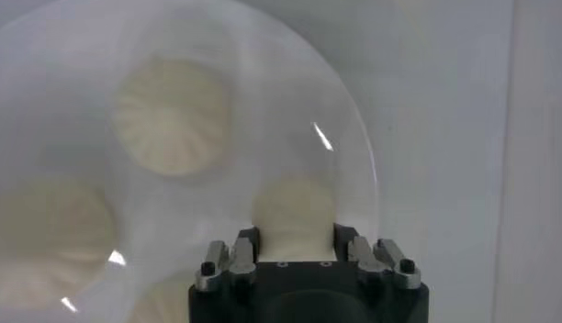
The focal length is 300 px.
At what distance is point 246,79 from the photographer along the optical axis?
0.233 metres

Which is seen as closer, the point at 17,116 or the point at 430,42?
the point at 17,116

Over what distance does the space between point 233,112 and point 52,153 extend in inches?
4.95

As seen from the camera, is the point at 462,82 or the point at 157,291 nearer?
the point at 157,291

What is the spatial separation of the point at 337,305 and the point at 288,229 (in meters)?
0.092

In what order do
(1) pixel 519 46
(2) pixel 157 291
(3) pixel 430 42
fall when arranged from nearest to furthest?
1. (2) pixel 157 291
2. (3) pixel 430 42
3. (1) pixel 519 46

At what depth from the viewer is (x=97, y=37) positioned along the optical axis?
19.8 centimetres

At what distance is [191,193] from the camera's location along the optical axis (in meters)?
0.231

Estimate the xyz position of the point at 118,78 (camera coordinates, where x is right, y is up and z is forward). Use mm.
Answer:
(-113, 58, 210)

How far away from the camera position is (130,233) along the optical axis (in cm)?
22.0

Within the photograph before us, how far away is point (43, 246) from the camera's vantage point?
190mm

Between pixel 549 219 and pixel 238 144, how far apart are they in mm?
372

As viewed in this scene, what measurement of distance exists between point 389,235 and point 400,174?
59 mm

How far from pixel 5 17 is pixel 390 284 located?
285 millimetres

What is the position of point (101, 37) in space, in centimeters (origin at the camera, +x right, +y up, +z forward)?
(-11.8, 8.2, 19.9)

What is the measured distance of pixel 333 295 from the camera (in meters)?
0.134

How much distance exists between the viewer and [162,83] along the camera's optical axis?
219mm

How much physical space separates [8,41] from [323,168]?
8.85 inches

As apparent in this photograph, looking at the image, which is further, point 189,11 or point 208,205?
point 208,205

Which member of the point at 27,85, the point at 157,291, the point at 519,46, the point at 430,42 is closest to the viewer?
the point at 27,85

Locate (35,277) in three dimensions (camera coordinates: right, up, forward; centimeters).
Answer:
(-15.2, -7.2, 18.6)

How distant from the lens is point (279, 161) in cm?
24.8

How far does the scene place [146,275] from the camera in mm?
225
